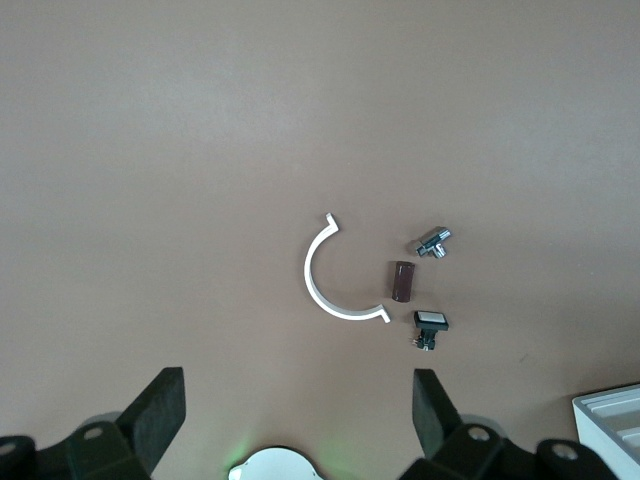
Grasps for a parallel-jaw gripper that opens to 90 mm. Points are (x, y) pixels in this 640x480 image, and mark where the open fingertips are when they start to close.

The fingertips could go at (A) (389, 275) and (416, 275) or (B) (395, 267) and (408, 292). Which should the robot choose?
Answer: A

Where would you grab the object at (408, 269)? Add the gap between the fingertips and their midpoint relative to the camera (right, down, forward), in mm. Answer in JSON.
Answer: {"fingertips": [[387, 278], [416, 281]], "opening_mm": 47, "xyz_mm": [128, 58, 631]}

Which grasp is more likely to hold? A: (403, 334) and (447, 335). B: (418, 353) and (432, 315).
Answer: A

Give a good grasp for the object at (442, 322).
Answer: [[413, 328], [449, 325]]

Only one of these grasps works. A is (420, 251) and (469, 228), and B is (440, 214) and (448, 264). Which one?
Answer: B

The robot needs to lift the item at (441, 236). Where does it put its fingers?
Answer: [[423, 230], [445, 258]]

